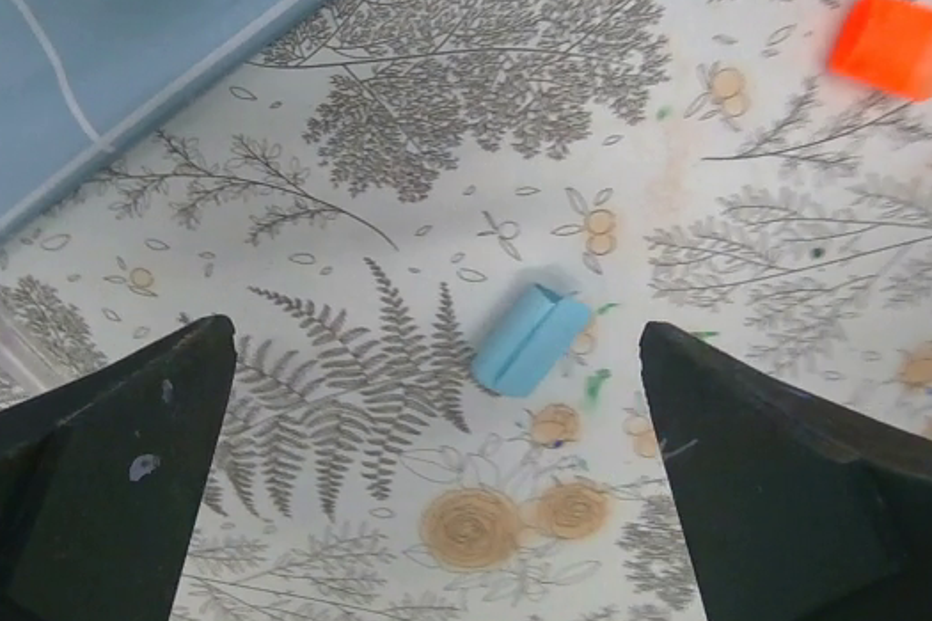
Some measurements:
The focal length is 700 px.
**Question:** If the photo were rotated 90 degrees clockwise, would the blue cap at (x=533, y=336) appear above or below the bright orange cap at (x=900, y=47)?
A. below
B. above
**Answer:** B.

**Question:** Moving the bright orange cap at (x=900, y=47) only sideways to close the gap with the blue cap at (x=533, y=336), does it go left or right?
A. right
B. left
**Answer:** B.

